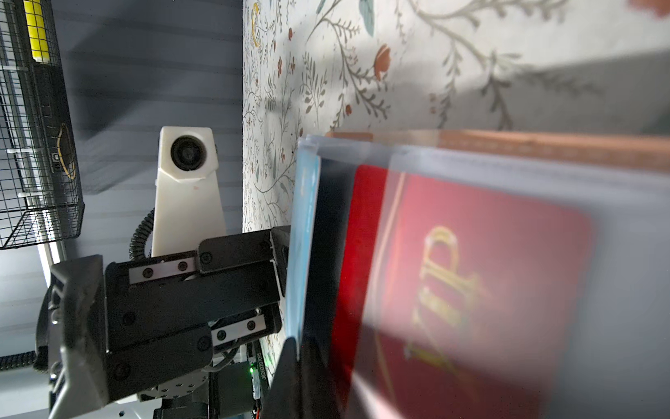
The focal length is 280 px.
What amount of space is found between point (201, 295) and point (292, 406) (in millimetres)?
122

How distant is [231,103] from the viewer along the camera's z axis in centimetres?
54.7

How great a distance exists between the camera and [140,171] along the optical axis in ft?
1.698

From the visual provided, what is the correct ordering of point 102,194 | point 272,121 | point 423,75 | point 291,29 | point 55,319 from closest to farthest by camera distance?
point 423,75, point 55,319, point 291,29, point 272,121, point 102,194

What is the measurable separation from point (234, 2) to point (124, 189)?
0.412 metres

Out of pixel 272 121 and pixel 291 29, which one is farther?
pixel 272 121

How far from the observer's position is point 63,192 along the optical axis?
45.6cm

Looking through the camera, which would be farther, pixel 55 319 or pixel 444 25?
pixel 55 319

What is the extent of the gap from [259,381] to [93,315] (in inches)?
14.05

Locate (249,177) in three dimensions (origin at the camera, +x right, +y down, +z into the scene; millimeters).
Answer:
(-154, -54, 472)

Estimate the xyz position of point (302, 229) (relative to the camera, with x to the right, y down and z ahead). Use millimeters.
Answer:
(-14, 7, 111)

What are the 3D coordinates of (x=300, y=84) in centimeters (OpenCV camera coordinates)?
(-2.8, -9.0, 20.5)

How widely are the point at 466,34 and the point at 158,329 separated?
0.188 meters

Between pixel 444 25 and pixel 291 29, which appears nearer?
pixel 444 25

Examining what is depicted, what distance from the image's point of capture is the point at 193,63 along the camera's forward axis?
0.494 meters

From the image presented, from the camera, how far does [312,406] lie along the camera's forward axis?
2.64 inches

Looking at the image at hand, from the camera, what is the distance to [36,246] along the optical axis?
478 millimetres

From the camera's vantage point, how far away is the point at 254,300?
7.16 inches

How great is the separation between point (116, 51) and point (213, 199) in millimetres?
472

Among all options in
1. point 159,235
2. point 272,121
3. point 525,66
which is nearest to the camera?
point 525,66

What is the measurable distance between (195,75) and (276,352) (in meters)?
0.487

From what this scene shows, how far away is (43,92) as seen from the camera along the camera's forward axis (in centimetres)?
30.9

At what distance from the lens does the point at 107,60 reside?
1.431 feet
